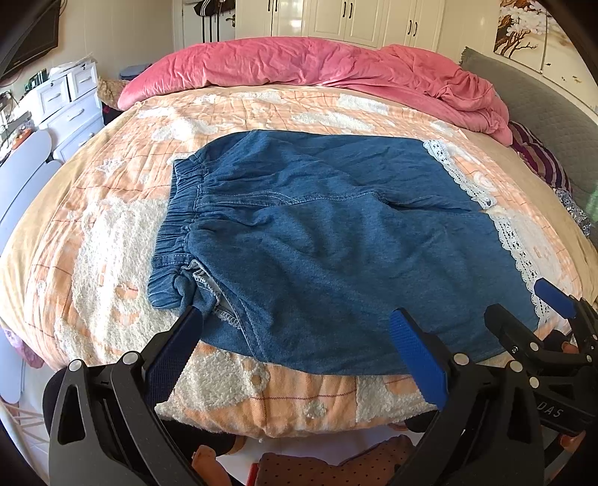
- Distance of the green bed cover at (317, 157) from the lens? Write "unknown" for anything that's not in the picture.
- unknown
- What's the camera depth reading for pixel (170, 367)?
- 70 mm.
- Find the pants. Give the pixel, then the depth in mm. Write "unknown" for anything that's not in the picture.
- (318, 240), 201 mm
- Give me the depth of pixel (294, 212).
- 218 mm.
